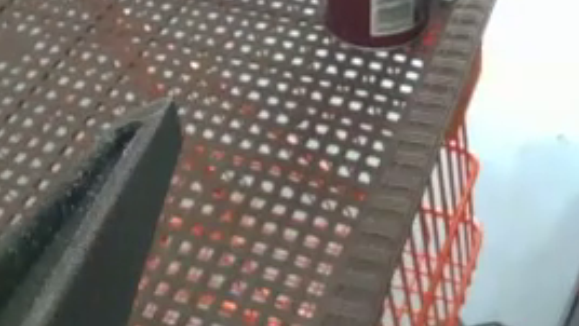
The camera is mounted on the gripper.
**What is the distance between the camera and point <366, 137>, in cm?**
36.8 centimetres

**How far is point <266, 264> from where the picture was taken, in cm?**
32.6 centimetres

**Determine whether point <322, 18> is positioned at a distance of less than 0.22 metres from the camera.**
nope

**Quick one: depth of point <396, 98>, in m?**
0.382 metres

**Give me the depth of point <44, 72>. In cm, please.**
43.5 centimetres

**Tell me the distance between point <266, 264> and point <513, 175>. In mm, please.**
1065 millimetres

